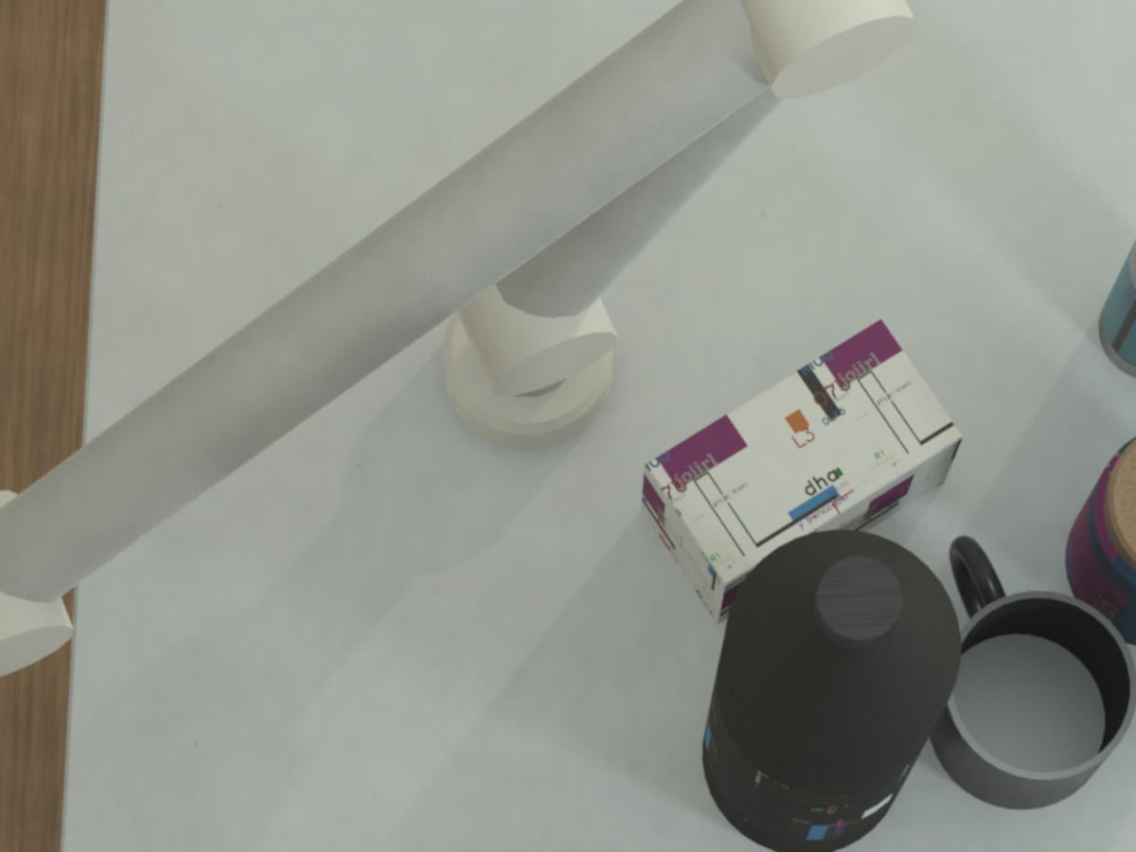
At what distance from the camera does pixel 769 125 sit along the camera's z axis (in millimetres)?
1621

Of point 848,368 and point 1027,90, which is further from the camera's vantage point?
point 1027,90

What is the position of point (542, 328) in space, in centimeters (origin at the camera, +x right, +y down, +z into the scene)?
(-1.0, -4.0, 145.2)

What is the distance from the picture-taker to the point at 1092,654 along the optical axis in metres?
1.525

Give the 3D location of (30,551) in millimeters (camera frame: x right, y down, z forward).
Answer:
(-216, 50, 1426)

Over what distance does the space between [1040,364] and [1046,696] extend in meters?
0.152

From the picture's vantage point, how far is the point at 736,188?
161.2 cm

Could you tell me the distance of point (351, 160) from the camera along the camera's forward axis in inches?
63.63

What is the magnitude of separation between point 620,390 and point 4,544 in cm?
30.2

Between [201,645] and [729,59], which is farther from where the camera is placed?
[201,645]

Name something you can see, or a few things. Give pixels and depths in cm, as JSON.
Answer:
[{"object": "mug", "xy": [1030, 691], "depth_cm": 154.7}, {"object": "bottle", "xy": [826, 688], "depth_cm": 127.9}]

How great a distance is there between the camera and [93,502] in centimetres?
140.9

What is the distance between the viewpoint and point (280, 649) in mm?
1556

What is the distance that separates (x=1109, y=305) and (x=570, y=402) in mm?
241

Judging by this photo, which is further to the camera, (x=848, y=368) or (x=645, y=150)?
(x=848, y=368)

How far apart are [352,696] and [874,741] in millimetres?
324

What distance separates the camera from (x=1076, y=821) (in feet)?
5.038

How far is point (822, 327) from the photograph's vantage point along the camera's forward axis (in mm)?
1595
